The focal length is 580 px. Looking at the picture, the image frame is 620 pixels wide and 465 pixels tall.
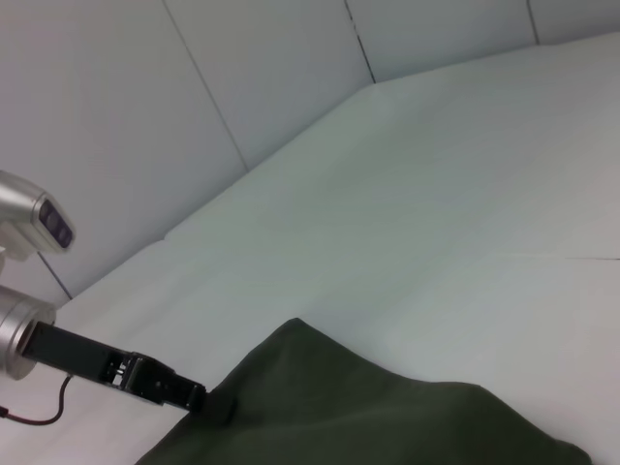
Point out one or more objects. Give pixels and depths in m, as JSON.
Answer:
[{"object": "shirt", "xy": [368, 417], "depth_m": 0.382}]

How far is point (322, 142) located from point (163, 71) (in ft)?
0.952

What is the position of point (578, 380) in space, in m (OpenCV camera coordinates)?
(0.152, 0.085, 0.343)

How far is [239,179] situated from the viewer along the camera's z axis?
1064 millimetres

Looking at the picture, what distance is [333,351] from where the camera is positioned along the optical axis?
1.545 ft

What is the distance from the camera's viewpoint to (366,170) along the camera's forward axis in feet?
2.687

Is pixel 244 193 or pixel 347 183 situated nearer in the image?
pixel 347 183

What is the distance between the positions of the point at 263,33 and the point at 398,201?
1.825 feet

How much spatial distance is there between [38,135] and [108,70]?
0.146m

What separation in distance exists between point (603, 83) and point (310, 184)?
1.321 ft

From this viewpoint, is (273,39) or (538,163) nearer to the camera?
(538,163)

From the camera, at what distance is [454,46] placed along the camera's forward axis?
1.075 meters

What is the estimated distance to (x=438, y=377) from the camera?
394mm

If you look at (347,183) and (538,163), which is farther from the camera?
(347,183)

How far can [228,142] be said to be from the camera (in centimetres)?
106.1

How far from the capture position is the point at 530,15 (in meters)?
0.949

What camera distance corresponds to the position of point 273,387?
46.3cm

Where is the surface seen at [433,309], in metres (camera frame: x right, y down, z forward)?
(0.093, 0.060, 0.464)
